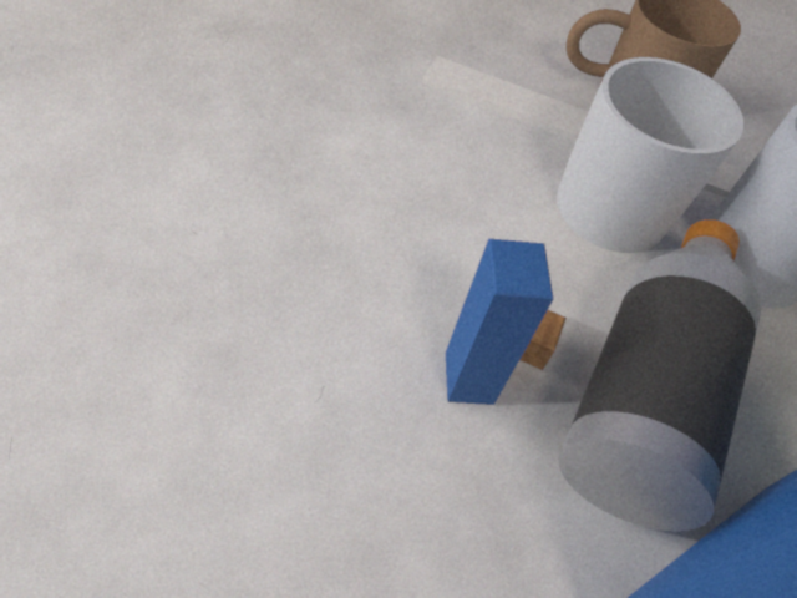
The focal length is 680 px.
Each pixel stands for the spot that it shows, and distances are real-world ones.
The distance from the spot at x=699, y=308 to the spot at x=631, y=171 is 10 centimeters.
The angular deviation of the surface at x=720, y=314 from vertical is 81 deg.
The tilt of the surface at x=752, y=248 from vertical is 0 deg.
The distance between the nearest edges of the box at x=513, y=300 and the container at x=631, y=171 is 11 centimeters.
